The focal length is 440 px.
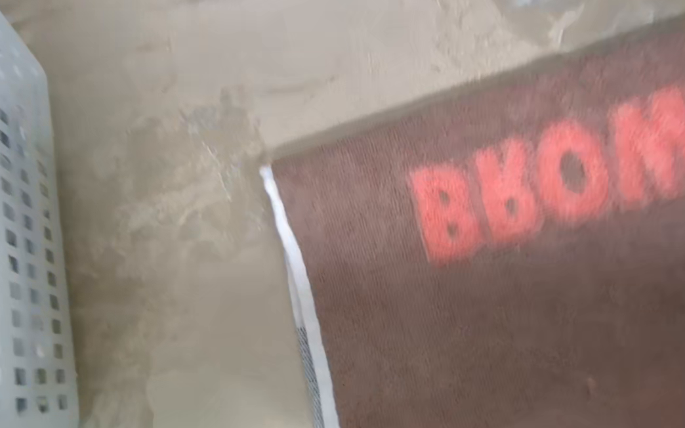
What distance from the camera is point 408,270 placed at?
187 mm

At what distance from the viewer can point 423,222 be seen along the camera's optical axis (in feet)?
0.626

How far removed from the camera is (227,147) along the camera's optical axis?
22.5 cm

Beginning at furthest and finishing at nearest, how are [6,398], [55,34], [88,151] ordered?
[55,34]
[88,151]
[6,398]

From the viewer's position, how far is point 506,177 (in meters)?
0.188

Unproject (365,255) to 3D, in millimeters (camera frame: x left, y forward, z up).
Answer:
(-9, 194, -18)

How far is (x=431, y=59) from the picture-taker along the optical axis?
21.5cm

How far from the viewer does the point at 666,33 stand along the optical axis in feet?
0.645

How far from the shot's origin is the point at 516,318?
173 millimetres

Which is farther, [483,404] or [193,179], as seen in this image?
[193,179]

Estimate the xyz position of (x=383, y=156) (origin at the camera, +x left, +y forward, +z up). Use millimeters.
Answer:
(-18, 204, 23)

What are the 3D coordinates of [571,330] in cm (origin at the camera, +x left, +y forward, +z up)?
(-8.9, 16.9, -4.3)

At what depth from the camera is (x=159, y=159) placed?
0.231m

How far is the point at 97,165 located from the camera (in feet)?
0.779

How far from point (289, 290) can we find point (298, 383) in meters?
0.039

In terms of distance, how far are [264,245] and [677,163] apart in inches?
6.90

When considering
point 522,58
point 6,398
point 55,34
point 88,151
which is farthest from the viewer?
point 55,34

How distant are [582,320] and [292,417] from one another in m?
0.125

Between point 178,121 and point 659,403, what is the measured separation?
242 millimetres

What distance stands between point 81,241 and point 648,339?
0.261 metres

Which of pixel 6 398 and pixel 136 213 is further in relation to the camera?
pixel 136 213

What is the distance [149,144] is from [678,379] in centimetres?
25.4

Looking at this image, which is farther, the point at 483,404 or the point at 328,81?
the point at 328,81
